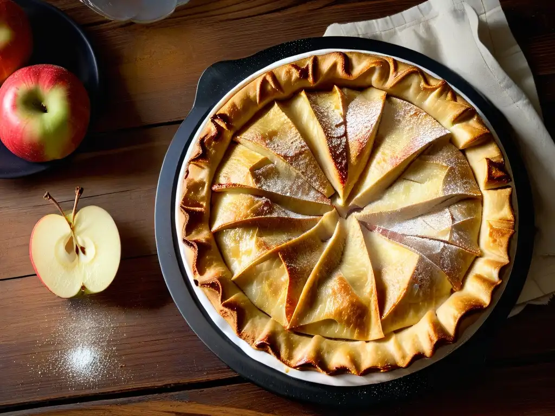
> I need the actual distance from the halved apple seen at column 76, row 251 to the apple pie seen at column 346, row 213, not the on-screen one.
It's about 237 mm.
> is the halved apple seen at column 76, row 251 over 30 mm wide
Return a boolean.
true
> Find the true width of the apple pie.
About 256 mm, judging by the image.
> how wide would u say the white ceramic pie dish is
About 255 mm.
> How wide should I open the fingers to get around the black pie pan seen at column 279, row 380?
It measures about 298 mm.
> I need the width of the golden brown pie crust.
About 249 mm across.
